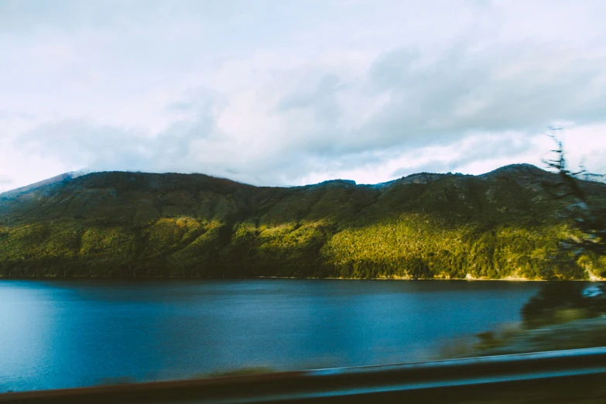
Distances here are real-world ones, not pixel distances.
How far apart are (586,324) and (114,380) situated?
195 inches

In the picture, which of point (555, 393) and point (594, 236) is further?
point (594, 236)

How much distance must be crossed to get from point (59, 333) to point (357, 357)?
4373cm

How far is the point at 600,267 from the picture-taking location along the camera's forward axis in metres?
7.54

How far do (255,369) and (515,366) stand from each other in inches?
76.7

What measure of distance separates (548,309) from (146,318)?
78358 millimetres

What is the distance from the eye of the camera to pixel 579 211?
24.7 ft

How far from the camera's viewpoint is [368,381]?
2830 mm

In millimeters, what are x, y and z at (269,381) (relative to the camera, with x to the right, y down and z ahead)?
(-192, 1039, 2771)

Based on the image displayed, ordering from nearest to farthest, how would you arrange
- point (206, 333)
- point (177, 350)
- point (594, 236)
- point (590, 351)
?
point (590, 351) < point (594, 236) < point (177, 350) < point (206, 333)

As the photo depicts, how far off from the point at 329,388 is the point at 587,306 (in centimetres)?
543

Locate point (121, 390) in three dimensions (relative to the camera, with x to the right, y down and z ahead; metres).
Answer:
(-1.01, 1.05, 2.68)

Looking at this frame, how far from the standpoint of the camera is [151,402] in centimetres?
266

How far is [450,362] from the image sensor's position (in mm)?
2982

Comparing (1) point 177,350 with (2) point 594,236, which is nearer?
(2) point 594,236

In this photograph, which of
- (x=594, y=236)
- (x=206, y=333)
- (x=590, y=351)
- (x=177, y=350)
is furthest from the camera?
(x=206, y=333)

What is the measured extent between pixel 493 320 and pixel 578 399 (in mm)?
66329

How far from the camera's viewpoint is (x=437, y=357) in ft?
14.6

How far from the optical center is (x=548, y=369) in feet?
10.1

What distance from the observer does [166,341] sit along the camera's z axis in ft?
185

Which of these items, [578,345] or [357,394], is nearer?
[357,394]

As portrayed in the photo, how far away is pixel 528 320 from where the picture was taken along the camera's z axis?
6445 millimetres

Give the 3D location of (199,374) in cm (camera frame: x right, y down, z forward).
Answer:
(-82, 137, 379)
